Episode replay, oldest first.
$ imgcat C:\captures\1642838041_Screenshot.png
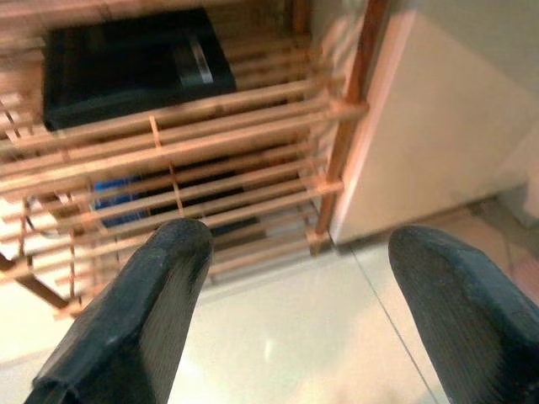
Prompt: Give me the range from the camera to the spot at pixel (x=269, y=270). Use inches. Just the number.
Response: 33.8

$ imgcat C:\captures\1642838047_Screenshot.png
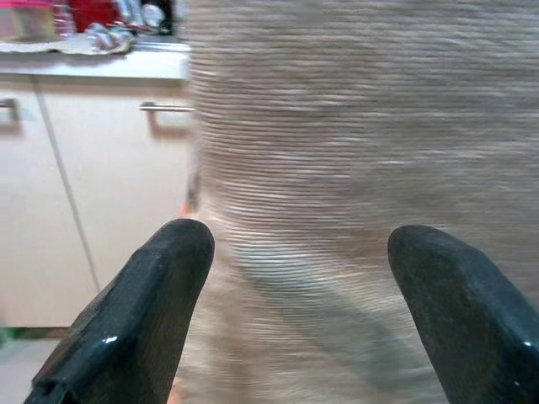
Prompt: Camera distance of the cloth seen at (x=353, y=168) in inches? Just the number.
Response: 4.0

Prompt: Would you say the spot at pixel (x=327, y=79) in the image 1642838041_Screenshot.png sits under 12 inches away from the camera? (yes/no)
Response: no

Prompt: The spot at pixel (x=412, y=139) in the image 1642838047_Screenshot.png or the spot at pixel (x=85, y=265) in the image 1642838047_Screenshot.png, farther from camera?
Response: spot at pixel (x=85, y=265) in the image 1642838047_Screenshot.png

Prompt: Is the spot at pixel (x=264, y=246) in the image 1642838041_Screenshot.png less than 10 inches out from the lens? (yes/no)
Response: no

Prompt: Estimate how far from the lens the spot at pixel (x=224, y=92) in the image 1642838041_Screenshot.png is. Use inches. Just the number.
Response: 18.7

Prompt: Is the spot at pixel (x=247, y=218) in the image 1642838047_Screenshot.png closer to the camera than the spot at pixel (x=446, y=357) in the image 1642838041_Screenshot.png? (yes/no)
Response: no

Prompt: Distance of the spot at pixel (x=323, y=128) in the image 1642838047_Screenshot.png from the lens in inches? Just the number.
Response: 3.7

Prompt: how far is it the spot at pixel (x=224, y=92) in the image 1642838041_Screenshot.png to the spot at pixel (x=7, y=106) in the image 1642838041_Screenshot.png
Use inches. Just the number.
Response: 13.5

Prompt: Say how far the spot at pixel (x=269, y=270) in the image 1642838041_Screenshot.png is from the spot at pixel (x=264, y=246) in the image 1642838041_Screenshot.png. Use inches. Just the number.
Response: 2.5

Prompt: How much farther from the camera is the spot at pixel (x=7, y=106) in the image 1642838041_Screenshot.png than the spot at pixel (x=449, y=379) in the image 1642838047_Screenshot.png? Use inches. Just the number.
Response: 17.6

